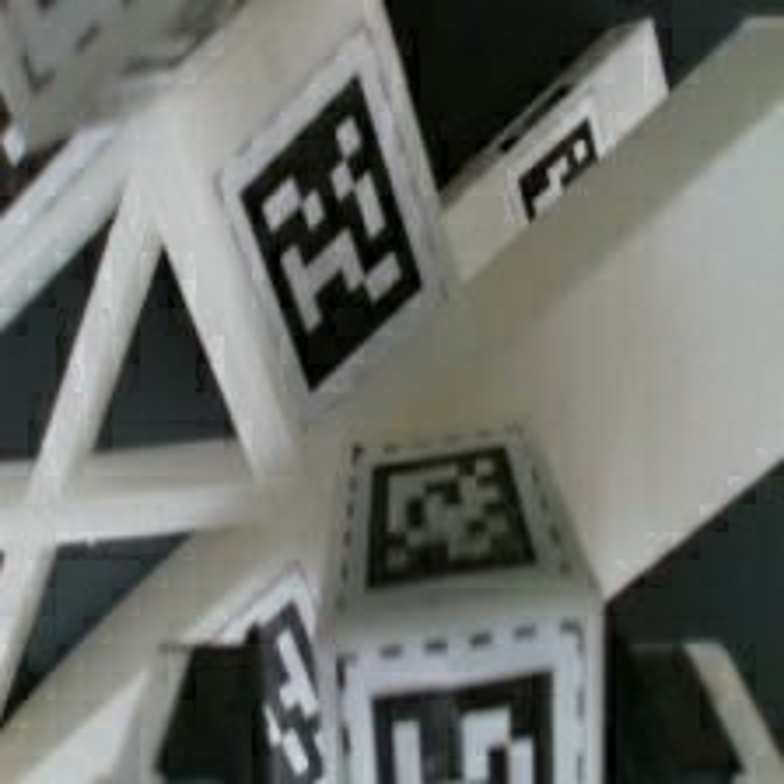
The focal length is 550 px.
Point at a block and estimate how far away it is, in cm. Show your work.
Location: (460, 638)
Opposite edges: (330, 605), (600, 605)
Size in the image = 600 − 330 = 270 px
True size ≈ 2.9 cm
Depth = focal length × true size ÷ size in the image = 550 × 2.9 ÷ 270 = 5.9 cm
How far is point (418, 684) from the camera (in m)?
0.06
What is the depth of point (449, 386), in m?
0.09
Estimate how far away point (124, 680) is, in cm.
10.1
